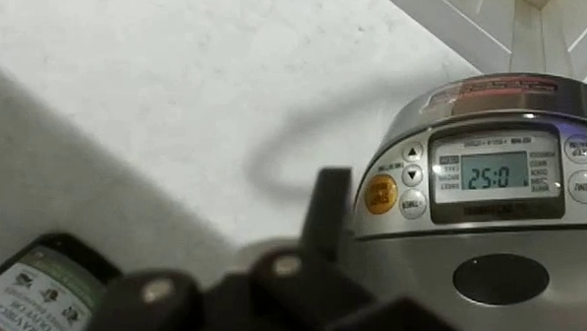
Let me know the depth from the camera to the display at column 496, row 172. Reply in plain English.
The display at column 496, row 172 has a depth from the camera of 44.7 cm.

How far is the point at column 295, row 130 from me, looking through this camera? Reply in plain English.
The camera sees the point at column 295, row 130 at a depth of 66.0 cm.

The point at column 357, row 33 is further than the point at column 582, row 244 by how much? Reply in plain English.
Taking the point at column 582, row 244 as the reference, the point at column 357, row 33 is farther away by 18.5 cm.

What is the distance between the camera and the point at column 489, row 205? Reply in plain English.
Looking through the camera, the point at column 489, row 205 is about 44.0 cm away.

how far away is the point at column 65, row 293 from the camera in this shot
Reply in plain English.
The camera sees the point at column 65, row 293 at a depth of 71.6 cm.

